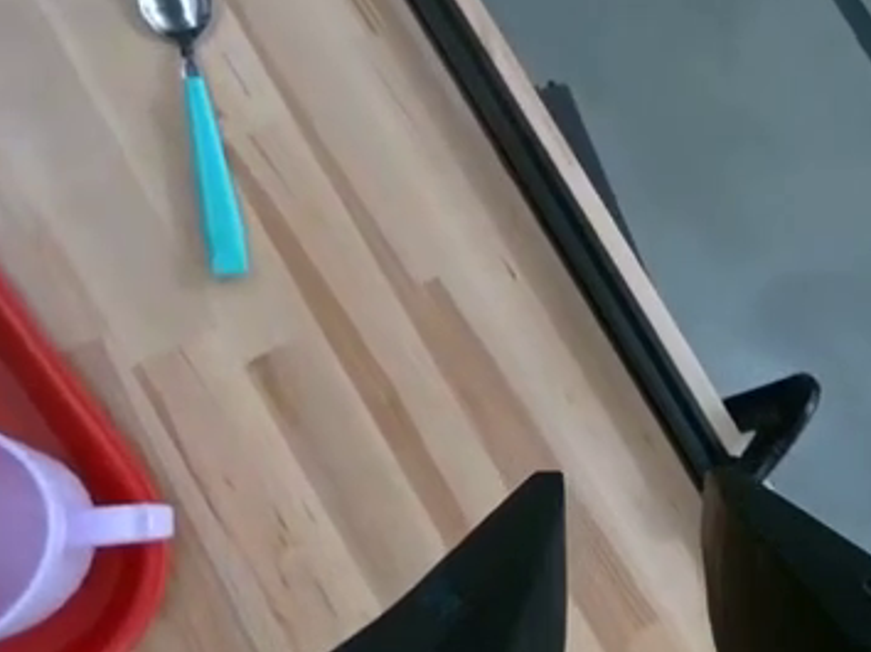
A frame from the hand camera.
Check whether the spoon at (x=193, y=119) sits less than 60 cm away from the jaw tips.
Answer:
yes
